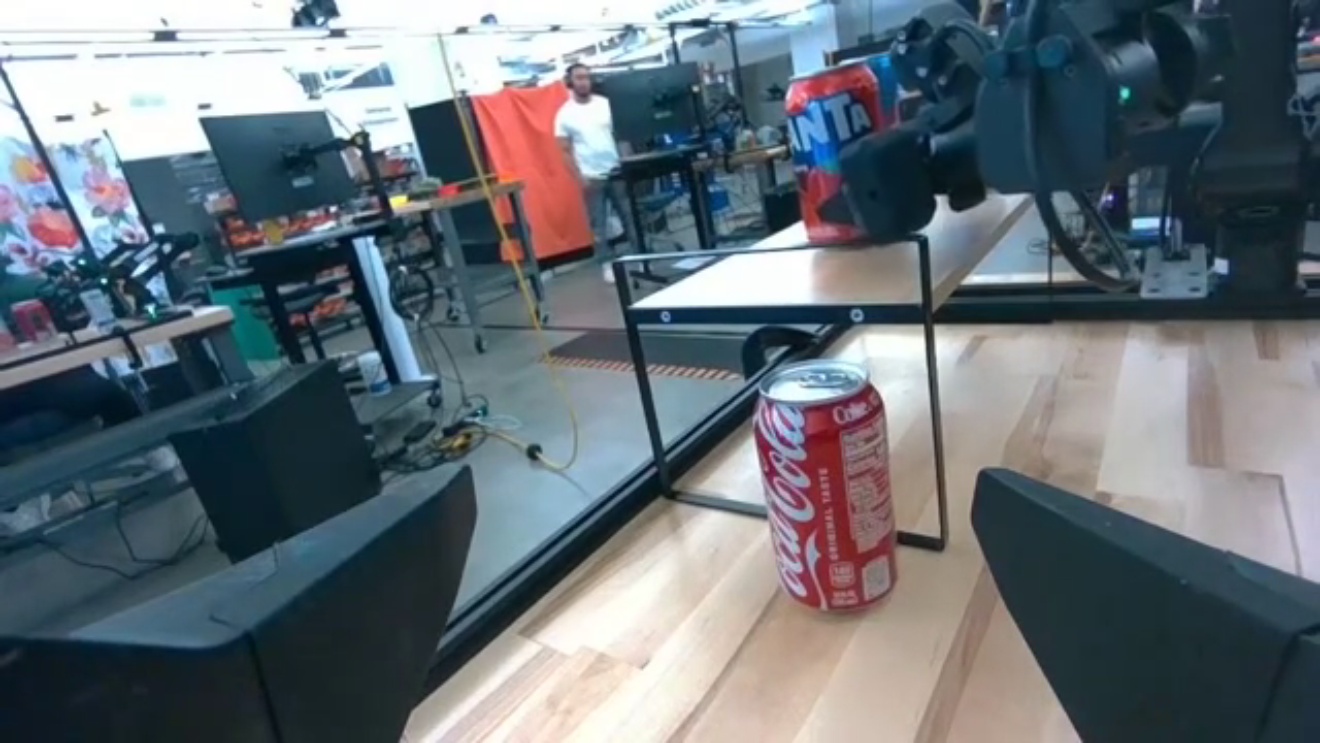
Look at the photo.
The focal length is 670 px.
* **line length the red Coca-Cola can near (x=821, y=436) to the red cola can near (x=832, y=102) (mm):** 251
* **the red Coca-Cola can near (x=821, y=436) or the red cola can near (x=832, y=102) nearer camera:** red Coca-Cola can
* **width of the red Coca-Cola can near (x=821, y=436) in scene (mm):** 59
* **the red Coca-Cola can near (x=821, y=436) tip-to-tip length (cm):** 13
